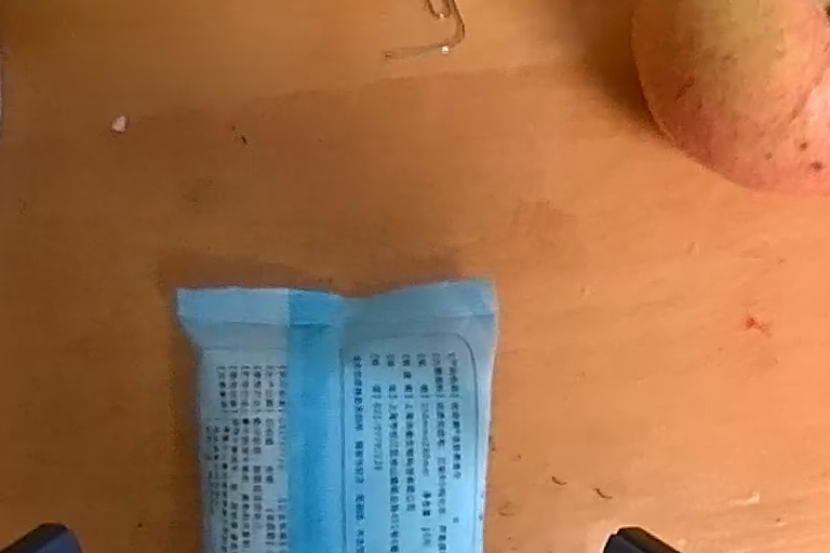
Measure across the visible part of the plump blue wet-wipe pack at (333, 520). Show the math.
Physical size ≈ 6.5 cm
Opposite edges: (203, 524), (482, 516)
Size in the image = √((482 - 203)² + (524 - 516)²) = 279 px
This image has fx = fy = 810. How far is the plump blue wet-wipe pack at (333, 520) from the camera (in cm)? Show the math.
Depth = focal length · physical size / size in the image = 810 · 6.5 / 279 = 18.9 cm
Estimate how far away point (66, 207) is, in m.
0.203
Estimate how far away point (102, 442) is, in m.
0.202
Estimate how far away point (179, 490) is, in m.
0.201
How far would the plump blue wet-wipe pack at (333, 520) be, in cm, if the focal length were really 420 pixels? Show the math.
Depth = focal length · physical size / size in the image = 420 · 6.5 / 279 = 9.8 cm
